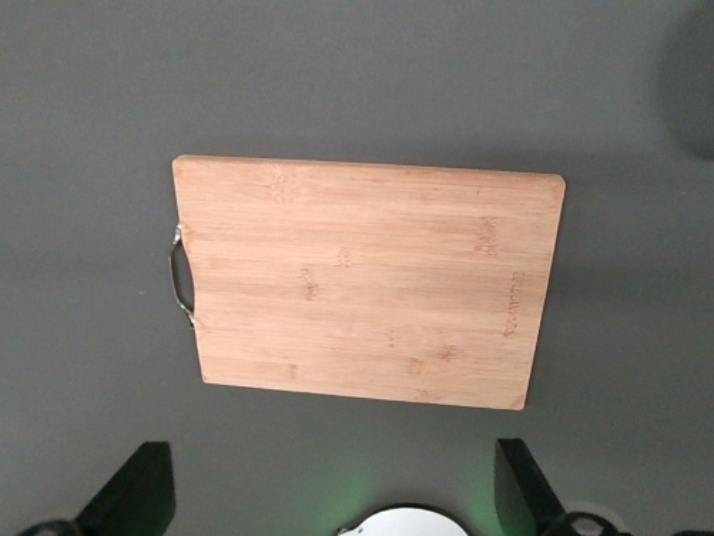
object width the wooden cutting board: 32.3 cm
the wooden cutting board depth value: 50.3 cm
